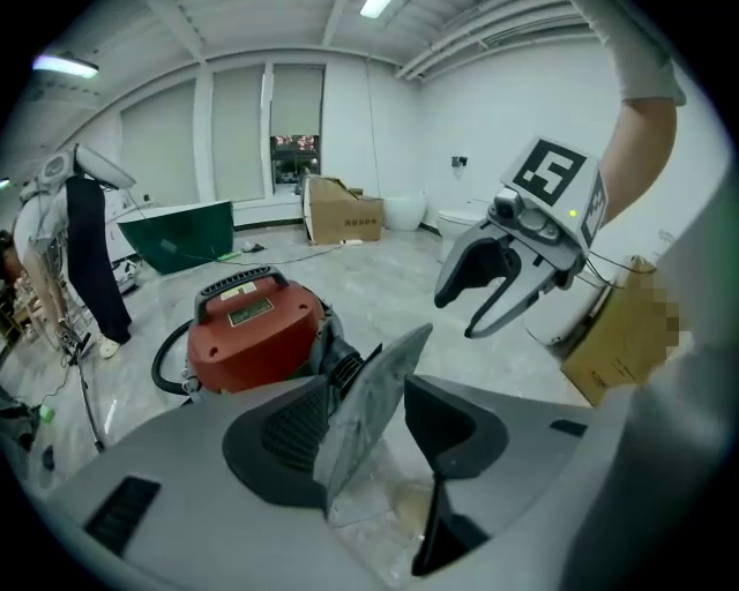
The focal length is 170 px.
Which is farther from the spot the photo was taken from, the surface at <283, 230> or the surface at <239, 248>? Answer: The surface at <283, 230>, it's more distant.
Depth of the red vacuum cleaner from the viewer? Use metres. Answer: Looks like 0.2 metres.
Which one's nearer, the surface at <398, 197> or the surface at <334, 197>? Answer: The surface at <334, 197>, I think.
